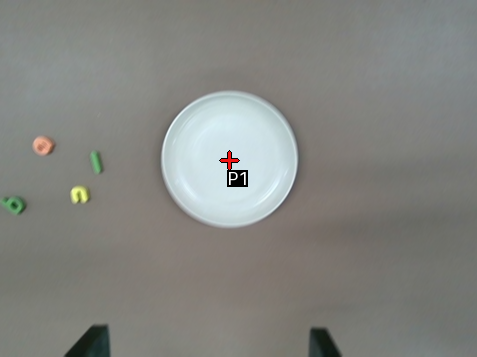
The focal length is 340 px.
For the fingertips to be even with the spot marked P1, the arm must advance 368 mm.
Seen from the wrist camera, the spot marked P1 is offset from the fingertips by 6 mm to the right.
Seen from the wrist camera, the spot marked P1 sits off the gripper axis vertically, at 97 mm up.
